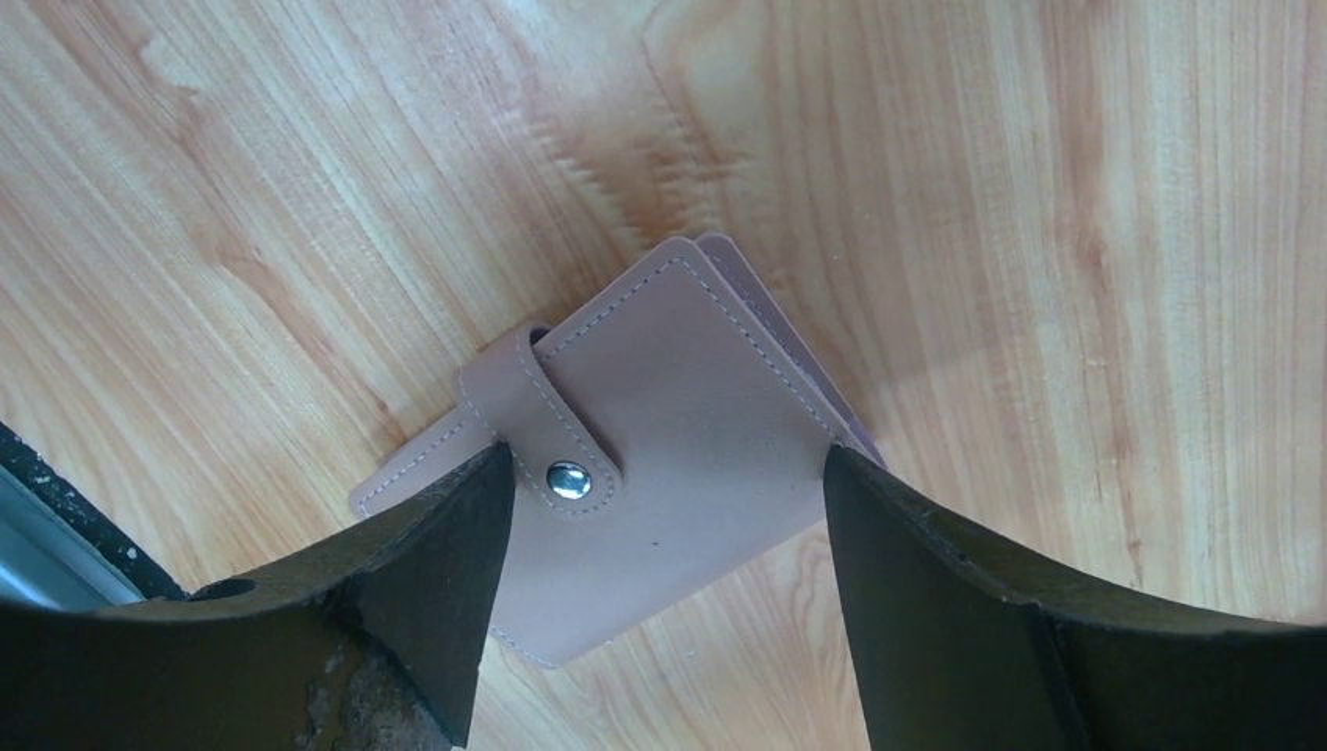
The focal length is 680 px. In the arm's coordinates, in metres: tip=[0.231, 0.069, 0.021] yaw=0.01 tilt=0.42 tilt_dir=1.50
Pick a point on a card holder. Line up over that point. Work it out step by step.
Card holder: at (673, 454)
Spot straight below the gripper: (669, 461)
Offset right in the picture ≈ 0.001 m
Offset up in the picture ≈ 0.003 m
Picture right, in the arm's axes = (cos(yaw), sin(yaw)) = (cos(0.01), sin(0.01)) = (1.000, 0.010)
Picture up, in the arm's axes = (-sin(yaw), cos(yaw)) = (-0.010, 1.000)
Move = offset right × picture right + offset up × picture up = 0.001 × (1.000, 0.010) + 0.003 × (-0.010, 1.000) = (0.001, 0.003) m
Target = tip + move = (0.231, 0.069) + (0.001, 0.003) = (0.232, 0.072) m
Length of the move = √(0.001² + 0.003²) = 0.003 m
Lined up already (within 0.02 m)? 0.003 < 0.02, so yes
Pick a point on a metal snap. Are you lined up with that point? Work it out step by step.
Metal snap: at (568, 481)
Spot straight below the gripper: (669, 461)
Offset right in the picture ≈ -0.021 m
Offset up in the picture ≈ 0.000 m
Picture right, in the arm's axes = (cos(yaw), sin(yaw)) = (cos(0.01), sin(0.01)) = (1.000, 0.010)
Picture up, in the arm's axes = (-sin(yaw), cos(yaw)) = (-0.010, 1.000)
Move = offset right × picture right + offset up × picture up = -0.021 × (1.000, 0.010) + 0.000 × (-0.010, 1.000) = (-0.021, 0.000) m
Target = tip + move = (0.231, 0.069) + (-0.021, 0.000) = (0.210, 0.069) m
Length of the move = √((-0.021)² + 0.000²) = 0.021 m
Lined up (within 0.02 m)? 0.021 ≥ 0.02, so no
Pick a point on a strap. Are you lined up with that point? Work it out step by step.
Strap: at (517, 391)
Spot straight below the gripper: (669, 461)
Offset right in the picture ≈ -0.030 m
Offset up in the picture ≈ 0.019 m
Picture right, in the arm's axes = (cos(yaw), sin(yaw)) = (cos(0.01), sin(0.01)) = (1.000, 0.010)
Picture up, in the arm's axes = (-sin(yaw), cos(yaw)) = (-0.010, 1.000)
Move = offset right × picture right + offset up × picture up = -0.030 × (1.000, 0.010) + 0.019 × (-0.010, 1.000) = (-0.030, 0.019) m
Target = tip + move = (0.231, 0.069) + (-0.030, 0.019) = (0.201, 0.088) m
Length of the move = √((-0.030)² + 0.019²) = 0.036 m
Lined up (within 0.02 m)? 0.036 ≥ 0.02, so no
